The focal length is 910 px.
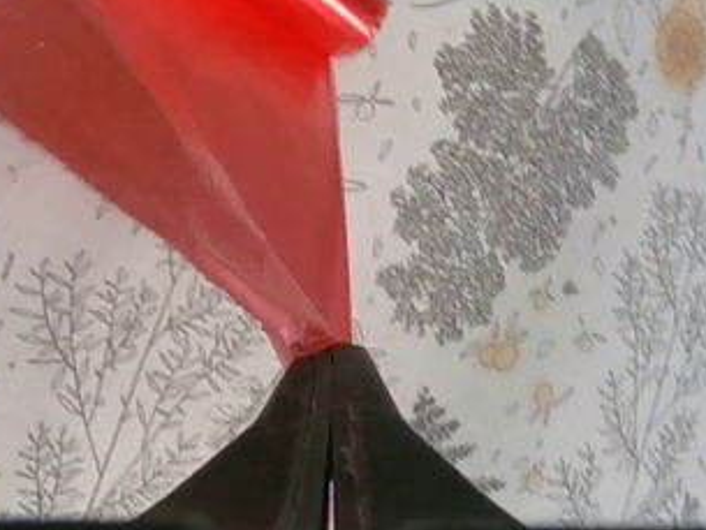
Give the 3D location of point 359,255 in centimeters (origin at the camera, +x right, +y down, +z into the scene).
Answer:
(0.2, -0.3, 30.6)

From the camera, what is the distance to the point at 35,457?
26.7cm

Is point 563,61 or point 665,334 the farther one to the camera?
point 665,334

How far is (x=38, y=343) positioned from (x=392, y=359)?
118 millimetres

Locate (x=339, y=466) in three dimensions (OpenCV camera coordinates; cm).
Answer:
(-0.1, 2.1, 9.6)

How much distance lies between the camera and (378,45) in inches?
11.82

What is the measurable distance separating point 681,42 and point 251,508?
32.6 cm

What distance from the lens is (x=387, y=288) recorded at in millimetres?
312

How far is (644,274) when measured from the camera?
14.22 inches

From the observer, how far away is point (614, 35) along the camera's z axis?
13.49 inches

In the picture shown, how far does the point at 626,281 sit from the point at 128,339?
19.4 cm

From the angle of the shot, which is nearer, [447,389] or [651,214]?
[447,389]

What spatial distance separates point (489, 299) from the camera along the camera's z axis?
0.331m

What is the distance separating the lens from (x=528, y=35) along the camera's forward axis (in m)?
0.326

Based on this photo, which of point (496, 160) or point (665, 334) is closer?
point (496, 160)

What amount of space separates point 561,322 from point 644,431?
0.065 m

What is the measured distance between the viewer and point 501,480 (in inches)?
13.43

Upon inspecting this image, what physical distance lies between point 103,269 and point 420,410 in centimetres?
12.2

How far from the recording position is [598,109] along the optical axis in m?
0.343

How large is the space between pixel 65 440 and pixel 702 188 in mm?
262

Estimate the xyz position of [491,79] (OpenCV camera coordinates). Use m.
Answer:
(0.049, -0.066, 0.321)
